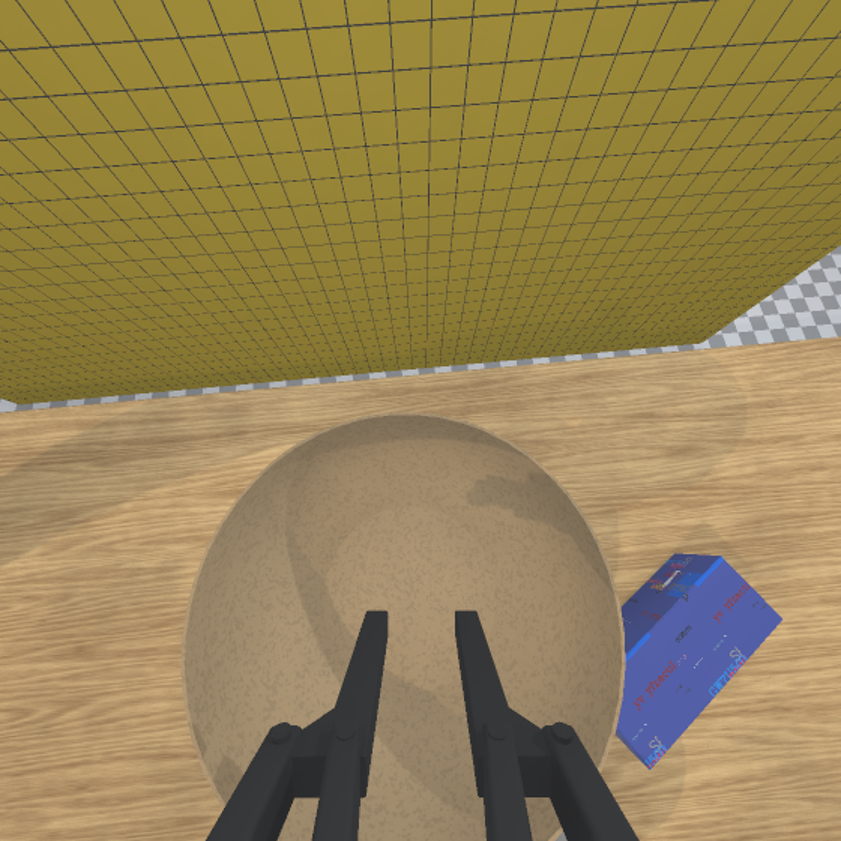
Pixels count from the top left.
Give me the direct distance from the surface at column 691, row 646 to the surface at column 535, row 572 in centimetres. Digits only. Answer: 9
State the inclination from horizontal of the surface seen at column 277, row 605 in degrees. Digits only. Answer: 52
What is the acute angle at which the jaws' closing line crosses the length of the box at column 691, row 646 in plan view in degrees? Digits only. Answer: 39
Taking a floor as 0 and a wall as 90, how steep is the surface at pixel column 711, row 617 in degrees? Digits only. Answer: 0
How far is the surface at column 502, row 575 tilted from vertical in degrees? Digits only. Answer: 49
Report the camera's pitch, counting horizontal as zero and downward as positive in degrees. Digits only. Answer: 73
